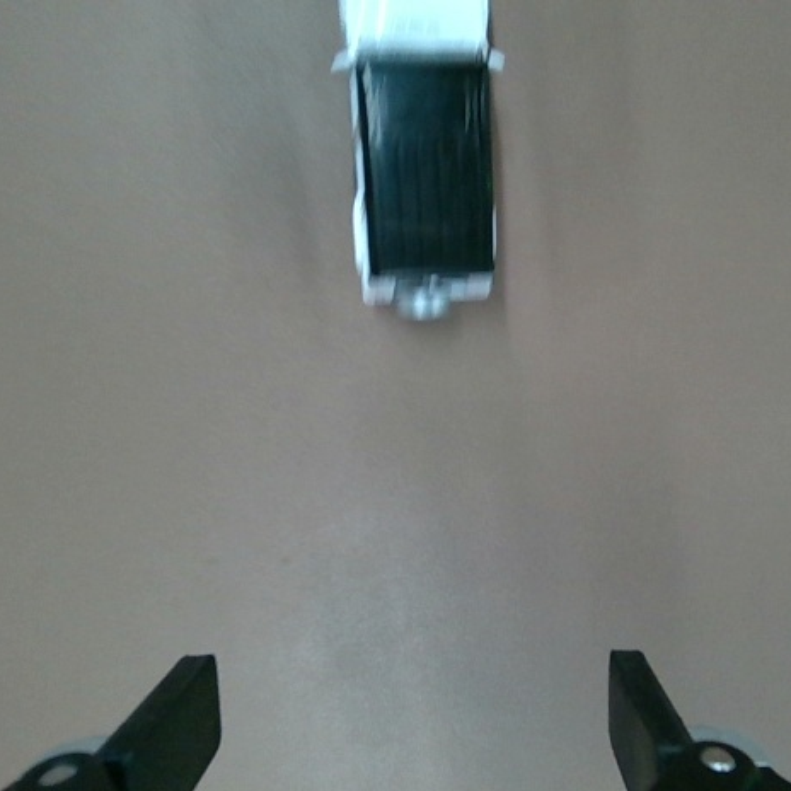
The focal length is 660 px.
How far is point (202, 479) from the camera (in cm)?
28.1
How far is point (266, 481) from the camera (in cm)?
28.4
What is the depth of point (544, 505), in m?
0.301
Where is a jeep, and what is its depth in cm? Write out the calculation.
Pixel: (427, 171)
Edges: (355, 160), (491, 160)
Size in pixels = 491 - 355 = 136 px
Real size ≈ 4.9 cm
Distance from the camera = focal length · real size / size in pixels = 660 · 4.9 / 136 = 23.8 cm
